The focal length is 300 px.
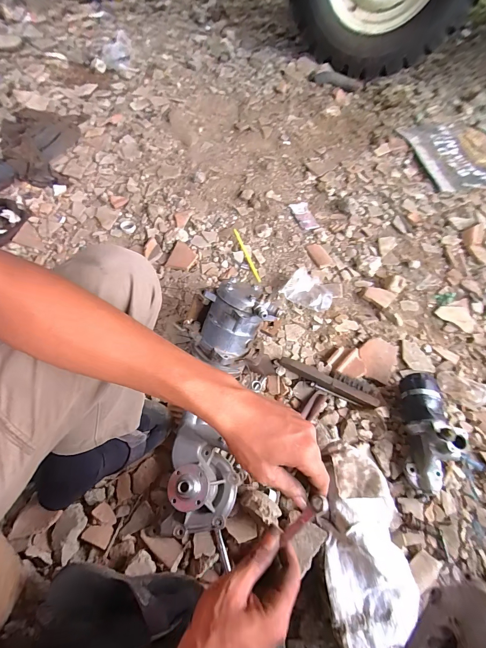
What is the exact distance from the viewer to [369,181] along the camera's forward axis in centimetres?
108.2

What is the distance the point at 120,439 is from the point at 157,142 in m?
1.049

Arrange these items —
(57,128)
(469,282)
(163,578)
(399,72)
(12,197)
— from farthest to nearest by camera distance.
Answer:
1. (399,72)
2. (57,128)
3. (12,197)
4. (469,282)
5. (163,578)

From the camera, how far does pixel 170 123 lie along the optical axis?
1185 mm

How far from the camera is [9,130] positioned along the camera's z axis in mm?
1122

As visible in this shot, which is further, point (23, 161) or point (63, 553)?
point (23, 161)

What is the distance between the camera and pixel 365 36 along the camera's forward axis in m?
1.309

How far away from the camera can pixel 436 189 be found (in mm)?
1080

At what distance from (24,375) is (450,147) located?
154.4 centimetres

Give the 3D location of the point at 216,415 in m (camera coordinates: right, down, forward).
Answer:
(-0.024, 0.083, 0.274)

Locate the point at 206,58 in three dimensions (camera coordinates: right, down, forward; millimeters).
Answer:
(-175, -1282, 1460)

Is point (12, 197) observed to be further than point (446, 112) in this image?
No

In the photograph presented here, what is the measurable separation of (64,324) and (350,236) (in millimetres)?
897

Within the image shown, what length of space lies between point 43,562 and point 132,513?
0.160 meters

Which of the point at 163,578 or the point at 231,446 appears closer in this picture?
the point at 231,446

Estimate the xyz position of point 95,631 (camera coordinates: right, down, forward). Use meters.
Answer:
(-0.218, 0.455, 0.448)

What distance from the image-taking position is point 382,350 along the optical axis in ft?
2.518

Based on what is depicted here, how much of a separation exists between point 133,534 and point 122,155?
1155 millimetres

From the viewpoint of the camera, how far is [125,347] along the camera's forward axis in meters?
0.267

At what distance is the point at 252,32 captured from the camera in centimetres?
171.6

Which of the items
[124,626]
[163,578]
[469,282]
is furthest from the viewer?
[469,282]

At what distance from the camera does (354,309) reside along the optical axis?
81.5cm

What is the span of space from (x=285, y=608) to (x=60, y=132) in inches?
56.50
